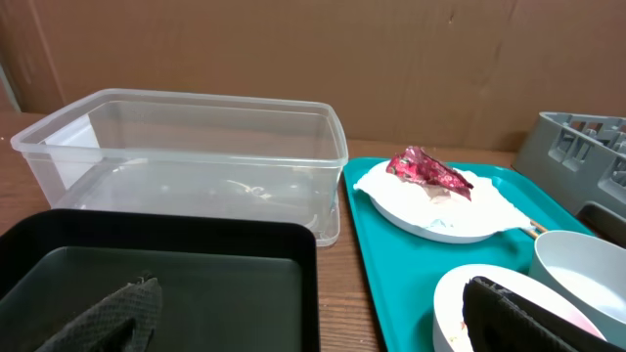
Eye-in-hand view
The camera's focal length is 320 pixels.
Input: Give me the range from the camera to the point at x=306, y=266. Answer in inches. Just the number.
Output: 11.9
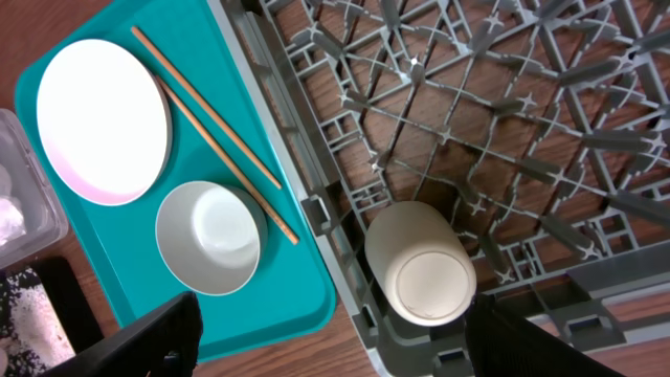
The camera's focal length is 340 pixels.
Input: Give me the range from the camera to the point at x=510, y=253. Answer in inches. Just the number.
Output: 11.9
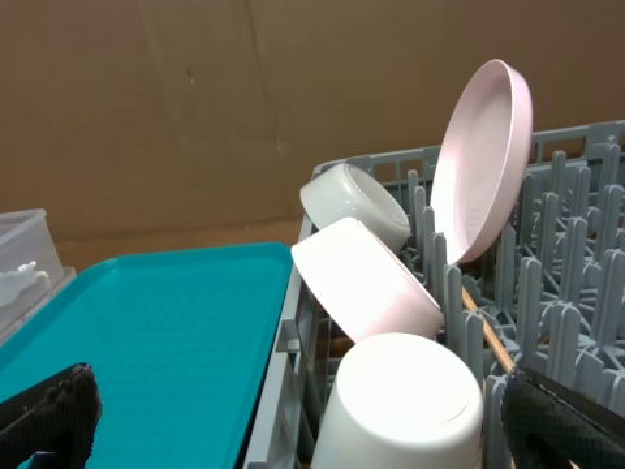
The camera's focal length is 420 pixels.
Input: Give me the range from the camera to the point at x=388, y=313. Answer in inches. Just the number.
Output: 9.8
